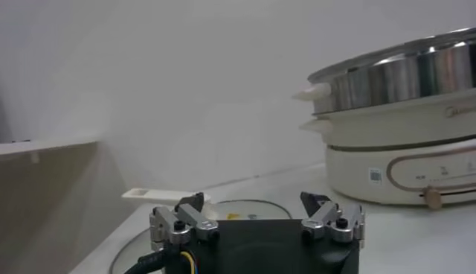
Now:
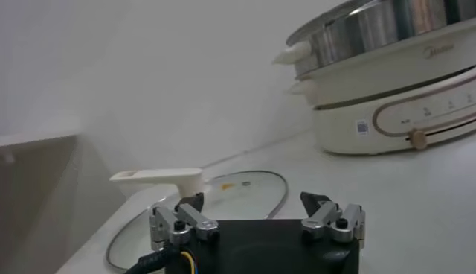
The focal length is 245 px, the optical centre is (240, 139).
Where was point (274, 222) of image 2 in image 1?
on the gripper
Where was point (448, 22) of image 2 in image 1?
[473, 85]
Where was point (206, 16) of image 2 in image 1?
[233, 42]
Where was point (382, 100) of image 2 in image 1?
[399, 152]
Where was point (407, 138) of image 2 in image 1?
[421, 195]
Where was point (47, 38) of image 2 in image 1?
[83, 49]
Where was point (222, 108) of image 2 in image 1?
[238, 131]
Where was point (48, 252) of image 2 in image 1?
[55, 250]
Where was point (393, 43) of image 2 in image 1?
[415, 99]
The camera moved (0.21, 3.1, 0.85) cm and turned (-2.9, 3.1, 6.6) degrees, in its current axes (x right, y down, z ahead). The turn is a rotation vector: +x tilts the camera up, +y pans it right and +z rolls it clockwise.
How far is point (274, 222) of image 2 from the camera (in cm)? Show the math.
Same point in image 1: it moves with the camera, so can't triangulate
Depth by eye ≈ 16.7 cm
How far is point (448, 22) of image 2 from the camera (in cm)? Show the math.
Same point in image 1: (473, 85)
Lens distortion: small
With the camera's turn undone = (473, 85) rotated by (2.9, -3.1, -6.6) degrees = (444, 50)
Shift in y = 50 − 22 = 28 px
Pixels from centre = 50 − 139 = -89 px
Depth = (focal length × move down − pixels from centre × move ahead) / shift = (245 × 3.1 − (-89) × 0.85) / 28 = (759.5 − (-75.65)) / 28 = 835.15 / 28 = 29.8 cm
